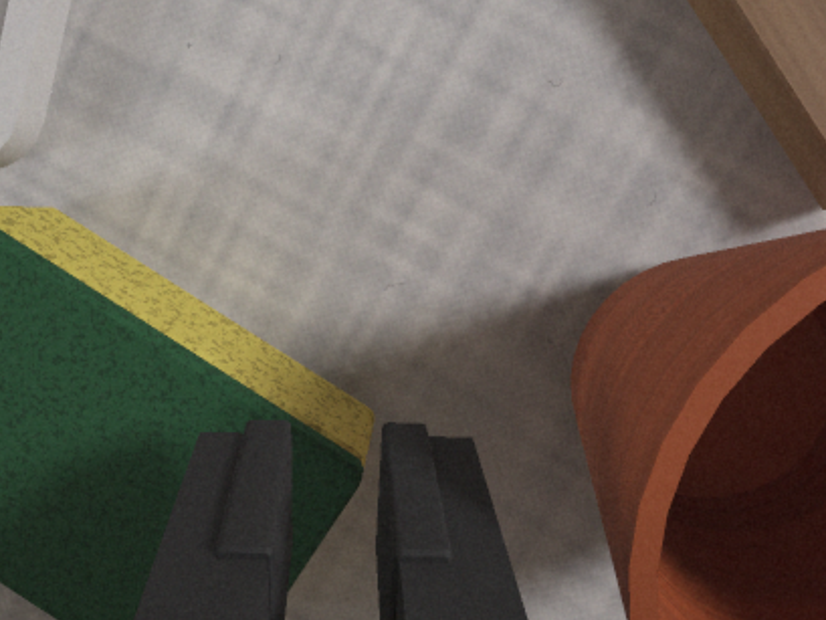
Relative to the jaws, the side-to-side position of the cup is 10.0 cm right.
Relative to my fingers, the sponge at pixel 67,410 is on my left.
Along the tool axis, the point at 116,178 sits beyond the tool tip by 7.3 cm.
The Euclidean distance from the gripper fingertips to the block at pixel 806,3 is 12.6 cm.
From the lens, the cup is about 13.9 cm away.
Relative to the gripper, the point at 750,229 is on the right.
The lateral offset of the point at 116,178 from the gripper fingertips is 5.4 cm left.
